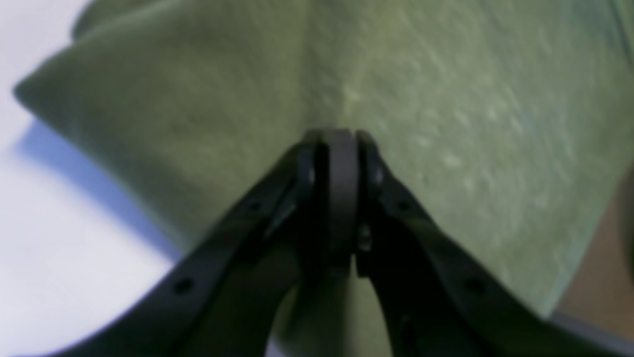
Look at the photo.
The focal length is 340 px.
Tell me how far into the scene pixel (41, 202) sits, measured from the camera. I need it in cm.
about 12.3 centimetres
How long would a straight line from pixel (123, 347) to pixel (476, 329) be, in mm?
about 54 millimetres
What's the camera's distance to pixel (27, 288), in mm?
about 124 millimetres
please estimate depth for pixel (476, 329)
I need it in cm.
about 5.3 centimetres
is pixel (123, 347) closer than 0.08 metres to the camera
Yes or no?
yes
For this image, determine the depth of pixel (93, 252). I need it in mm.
about 130 millimetres
